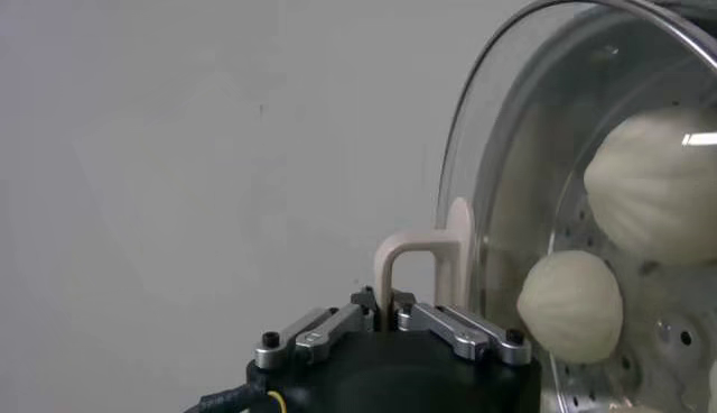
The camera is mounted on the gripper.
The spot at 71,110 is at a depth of 50.7 cm.
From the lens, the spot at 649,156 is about 16.6 cm away.
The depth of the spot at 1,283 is 54.0 cm.
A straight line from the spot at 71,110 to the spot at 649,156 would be 64.6 cm long.
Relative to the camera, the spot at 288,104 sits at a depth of 49.0 cm.
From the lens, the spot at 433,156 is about 49.2 cm away.
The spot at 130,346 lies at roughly 54.0 cm from the camera.
